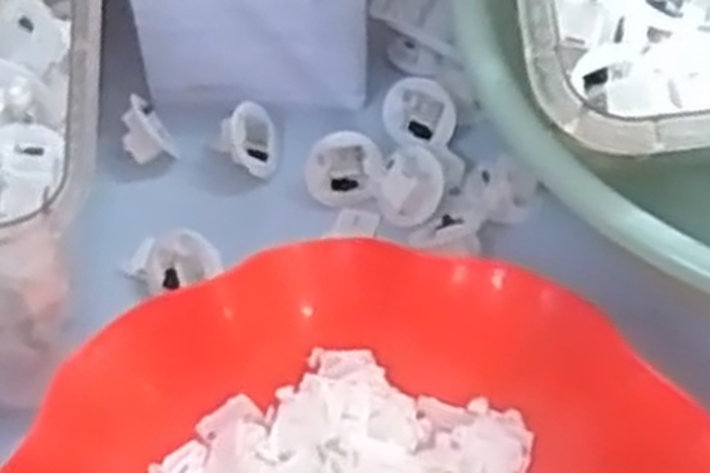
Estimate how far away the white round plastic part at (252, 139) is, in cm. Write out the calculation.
Edge pixels: (250, 101), (251, 175)
Real size ≈ 3.2 cm
Size in the image = √((251 - 250)² + (175 - 101)²) = 74 px
Focal length ≈ 1180 px
Depth = focal length × real size / size in the image = 1180 × 3.2 / 74 = 51.0 cm
